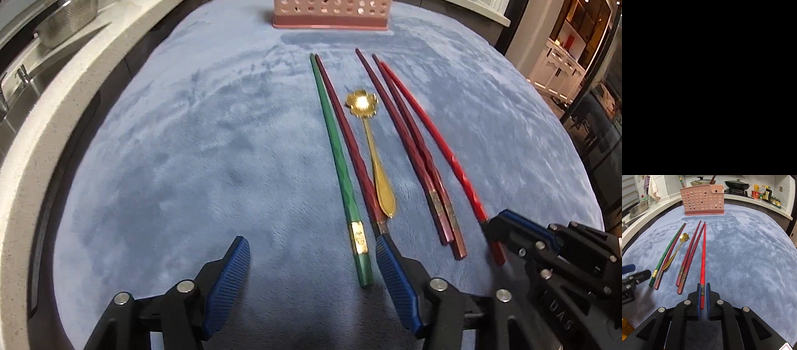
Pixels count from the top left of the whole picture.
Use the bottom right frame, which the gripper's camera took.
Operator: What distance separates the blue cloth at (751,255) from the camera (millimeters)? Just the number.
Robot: 168
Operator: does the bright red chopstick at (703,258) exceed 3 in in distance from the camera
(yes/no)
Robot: Yes.
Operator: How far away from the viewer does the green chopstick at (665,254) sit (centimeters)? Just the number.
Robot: 18
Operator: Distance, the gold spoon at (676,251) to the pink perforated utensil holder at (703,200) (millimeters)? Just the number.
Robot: 257
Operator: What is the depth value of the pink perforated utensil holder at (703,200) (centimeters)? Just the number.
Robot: 28
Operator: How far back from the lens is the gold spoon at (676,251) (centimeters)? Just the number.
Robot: 19
